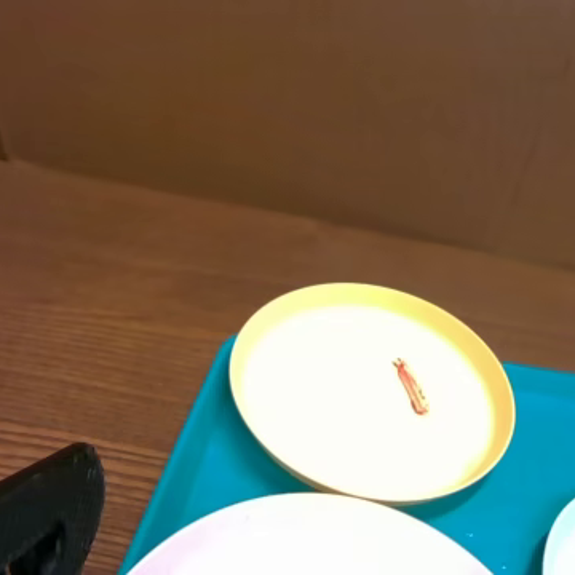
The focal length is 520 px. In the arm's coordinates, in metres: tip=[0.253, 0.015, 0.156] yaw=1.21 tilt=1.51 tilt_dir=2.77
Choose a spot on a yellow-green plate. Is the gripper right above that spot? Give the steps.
Yellow-green plate: at (372, 388)
Going straight down, the gripper lands: below the picture
Offset right in the picture ≈ 0.042 m
Offset up in the picture ≈ 0.211 m
Picture right, in the arm's axes = (cos(yaw), sin(yaw)) = (cos(1.21), sin(1.21)) = (0.353, 0.936)
Picture up, in the arm's axes = (-sin(yaw), cos(yaw)) = (-0.936, 0.353)
Move = offset right × picture right + offset up × picture up = 0.042 × (0.353, 0.936) + 0.211 × (-0.936, 0.353) = (-0.183, 0.114) m
New position = tip + move = (0.253, 0.015) + (-0.183, 0.114) = (0.070, 0.129) m
Length of the move = √((-0.183)² + 0.114²) = 0.216 m
Lined up (within 0.02 m)? 0.216 ≥ 0.02, so no
